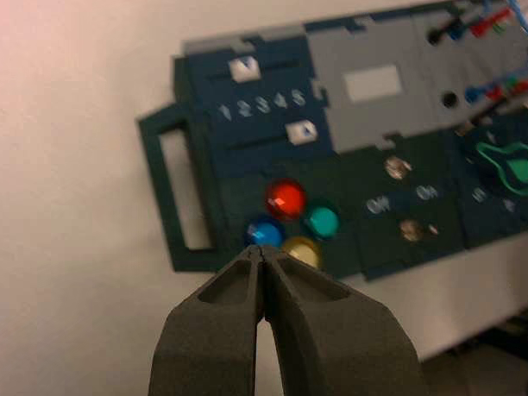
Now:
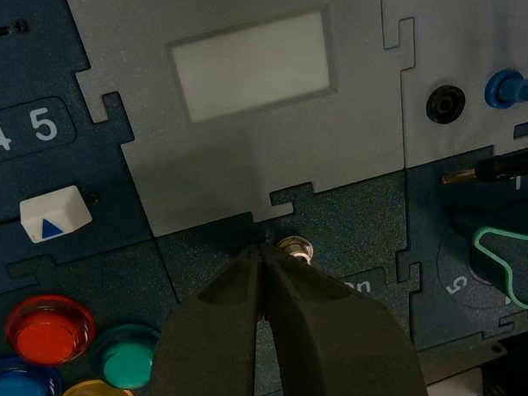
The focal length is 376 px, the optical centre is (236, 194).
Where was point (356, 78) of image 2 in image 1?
[412, 88]
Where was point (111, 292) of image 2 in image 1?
[315, 181]
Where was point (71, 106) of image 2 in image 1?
[308, 92]
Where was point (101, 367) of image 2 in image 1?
[310, 220]
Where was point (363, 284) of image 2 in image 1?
[433, 191]
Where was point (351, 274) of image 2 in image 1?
[427, 184]
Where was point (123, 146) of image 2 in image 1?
[325, 110]
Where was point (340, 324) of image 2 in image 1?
on the gripper
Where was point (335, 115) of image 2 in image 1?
[406, 103]
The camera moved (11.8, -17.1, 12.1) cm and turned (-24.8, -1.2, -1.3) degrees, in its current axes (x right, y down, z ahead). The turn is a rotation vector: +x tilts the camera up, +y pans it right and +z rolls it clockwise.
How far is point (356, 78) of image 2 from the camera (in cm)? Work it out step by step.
Match in image 1: (412, 88)
Lens distortion: small
Corrected for the turn = (412, 88) rotated by (24.8, 1.2, 1.3) degrees = (475, -125)
Disparity in y = -125 − 78 = -203 px
Pixels from centre = -125 − 194 = -319 px
Depth = (focal length × move down − pixels from centre × move ahead) / disparity = (376 × (-17.1) − (-319) × 12.1) / (-203) = (-6429.6 − (-3859.9)) / (-203) = -2569.7 / (-203) = 12.7 cm
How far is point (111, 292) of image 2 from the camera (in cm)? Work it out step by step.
Match in image 1: (315, 181)
Lens distortion: small
Corrected for the turn = (315, 181) rotated by (24.8, 1.2, 1.3) degrees = (336, 6)
Disparity in y = 6 − 292 = -286 px
Pixels from centre = 6 − 194 = -188 px
Depth = (focal length × move down − pixels from centre × move ahead) / disparity = (376 × (-17.1) − (-188) × 12.1) / (-286) = (-6429.6 − (-2274.8)) / (-286) = -4154.8 / (-286) = 14.5 cm
